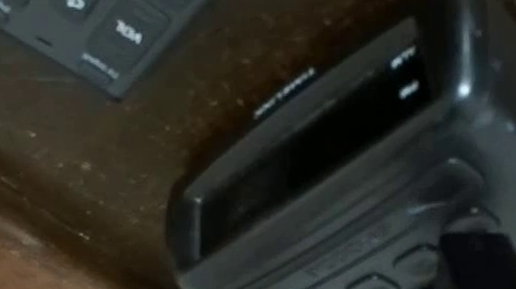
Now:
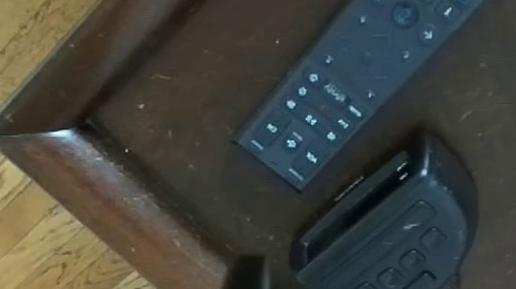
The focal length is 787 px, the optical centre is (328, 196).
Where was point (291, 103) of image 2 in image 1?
out of view
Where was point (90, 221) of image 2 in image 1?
out of view
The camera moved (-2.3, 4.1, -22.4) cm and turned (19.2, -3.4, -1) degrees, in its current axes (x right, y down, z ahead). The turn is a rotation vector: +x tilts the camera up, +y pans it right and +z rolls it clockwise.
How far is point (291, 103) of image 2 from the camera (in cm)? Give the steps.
Match in image 1: out of view, so can't triangulate
Estimated depth ≈ 38.2 cm
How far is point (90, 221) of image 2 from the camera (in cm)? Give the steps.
Match in image 1: out of view, so can't triangulate
Estimated depth ≈ 41.3 cm
